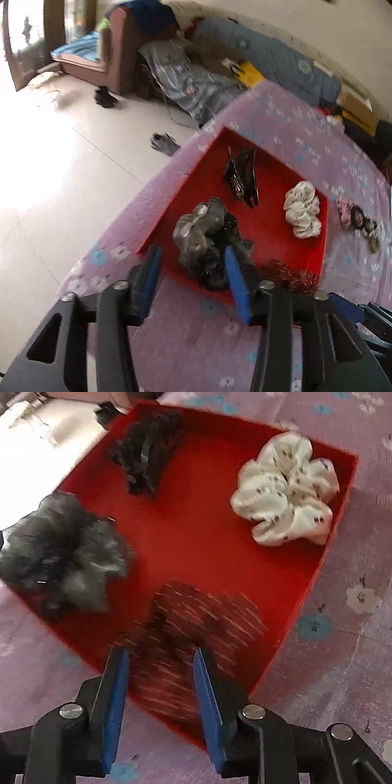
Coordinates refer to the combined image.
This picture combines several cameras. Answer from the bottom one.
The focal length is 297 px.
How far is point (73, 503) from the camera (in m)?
0.224
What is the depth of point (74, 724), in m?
0.071
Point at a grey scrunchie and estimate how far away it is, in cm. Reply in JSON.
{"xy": [63, 559], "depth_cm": 21.1}
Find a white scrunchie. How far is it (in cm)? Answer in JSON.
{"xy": [287, 490], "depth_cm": 19.3}
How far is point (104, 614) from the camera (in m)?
0.222
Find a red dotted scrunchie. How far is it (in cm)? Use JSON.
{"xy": [193, 627], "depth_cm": 16.0}
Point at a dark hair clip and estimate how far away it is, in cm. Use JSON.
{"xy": [148, 451], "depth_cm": 23.7}
